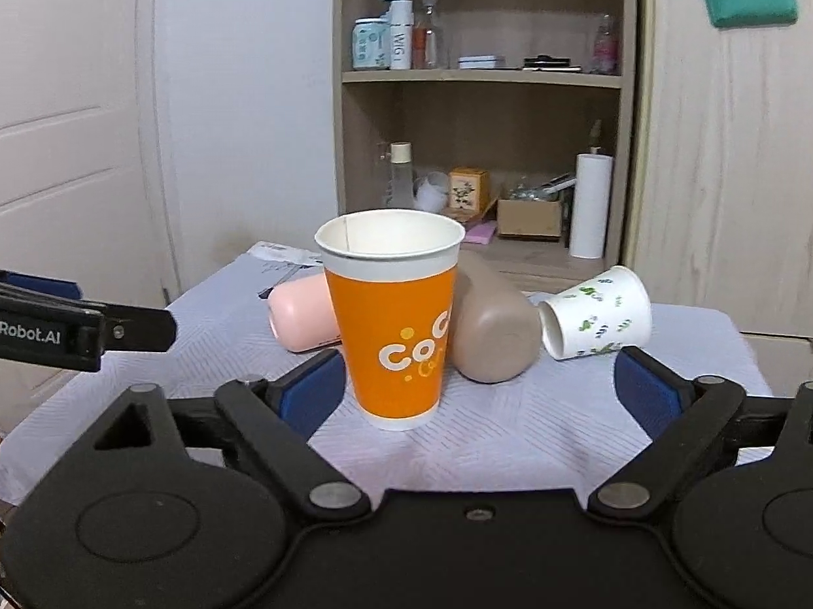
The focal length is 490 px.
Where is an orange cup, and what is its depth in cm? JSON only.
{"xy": [396, 325], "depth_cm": 28.3}
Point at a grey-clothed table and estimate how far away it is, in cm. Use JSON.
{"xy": [517, 440], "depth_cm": 31.1}
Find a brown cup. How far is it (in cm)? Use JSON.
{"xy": [494, 332], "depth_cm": 34.6}
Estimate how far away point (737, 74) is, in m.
0.571
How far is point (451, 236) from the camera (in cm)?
30.0
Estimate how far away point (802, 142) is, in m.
0.572
